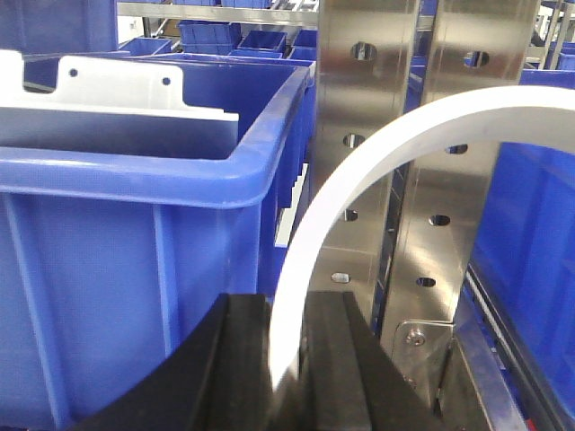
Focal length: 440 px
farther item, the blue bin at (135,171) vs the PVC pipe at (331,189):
blue bin
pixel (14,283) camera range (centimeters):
19.8
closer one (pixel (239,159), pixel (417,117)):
pixel (417,117)
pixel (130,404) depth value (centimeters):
6.9
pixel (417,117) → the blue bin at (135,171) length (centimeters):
10.5
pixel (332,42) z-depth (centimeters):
22.6
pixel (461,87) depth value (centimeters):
23.5
